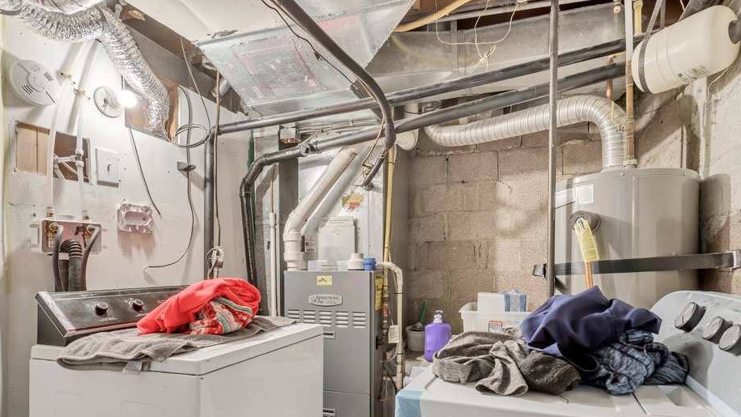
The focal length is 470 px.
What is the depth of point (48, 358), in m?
1.137
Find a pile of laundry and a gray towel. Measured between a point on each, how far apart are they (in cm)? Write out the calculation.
Pile of laundry: at (566, 349), depth ≈ 79.7 cm
Gray towel: at (148, 346), depth ≈ 105.6 cm
Difference in the image plane ≈ 84.9 cm
Depth difference = 105.6 − 79.7 = 25.9 cm
Straight-line distance = √(difference in the image plane² + depth difference²) = √(84.9² + 25.9²) = 88.8 cm
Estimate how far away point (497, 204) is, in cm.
208.8
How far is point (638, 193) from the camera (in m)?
1.180
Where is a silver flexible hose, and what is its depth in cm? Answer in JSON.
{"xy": [541, 123], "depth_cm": 170.5}
